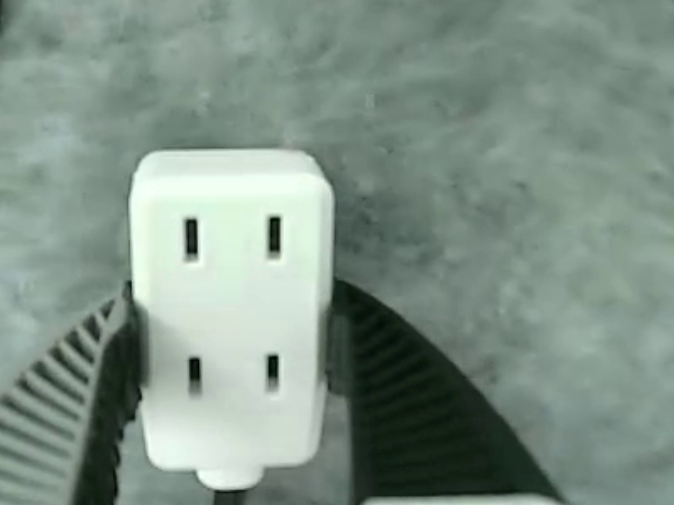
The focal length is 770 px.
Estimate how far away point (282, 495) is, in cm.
13.3
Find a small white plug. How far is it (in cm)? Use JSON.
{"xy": [230, 223], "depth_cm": 10.3}
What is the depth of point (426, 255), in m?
0.125
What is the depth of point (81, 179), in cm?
11.8
